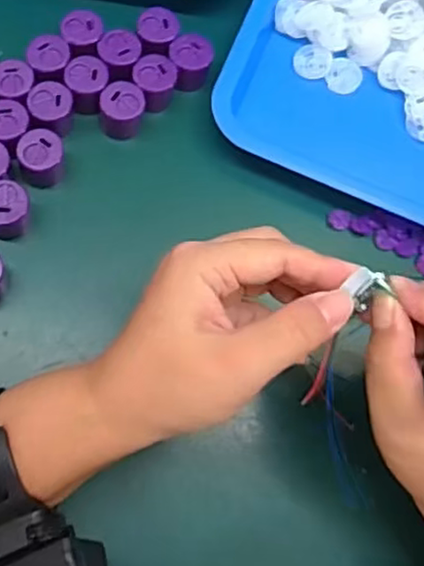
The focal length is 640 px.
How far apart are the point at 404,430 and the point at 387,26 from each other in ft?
0.944

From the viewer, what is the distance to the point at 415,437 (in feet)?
0.965

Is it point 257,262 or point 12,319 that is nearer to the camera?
point 257,262

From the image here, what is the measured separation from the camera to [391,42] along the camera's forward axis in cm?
45.8

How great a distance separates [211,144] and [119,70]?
0.081 meters

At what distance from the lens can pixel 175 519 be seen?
37.5cm

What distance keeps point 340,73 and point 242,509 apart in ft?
0.954

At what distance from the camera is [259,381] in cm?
26.5

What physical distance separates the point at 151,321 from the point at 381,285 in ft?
0.344

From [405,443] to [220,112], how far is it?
0.723 feet

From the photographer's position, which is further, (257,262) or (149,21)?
(149,21)

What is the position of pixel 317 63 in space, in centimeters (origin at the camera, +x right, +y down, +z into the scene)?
(7.4, -15.7, 45.5)

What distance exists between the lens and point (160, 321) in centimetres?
27.4

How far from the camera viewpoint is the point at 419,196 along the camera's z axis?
0.448 metres

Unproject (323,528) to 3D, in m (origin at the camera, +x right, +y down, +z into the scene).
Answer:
(0.058, 0.131, 0.396)

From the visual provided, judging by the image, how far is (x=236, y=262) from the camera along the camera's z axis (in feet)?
0.930

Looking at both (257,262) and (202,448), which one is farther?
(202,448)

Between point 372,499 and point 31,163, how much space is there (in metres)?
0.272

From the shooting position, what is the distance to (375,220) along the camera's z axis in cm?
43.4

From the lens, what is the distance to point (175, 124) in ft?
1.433

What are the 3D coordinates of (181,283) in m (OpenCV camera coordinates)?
(-0.014, -0.001, 0.276)
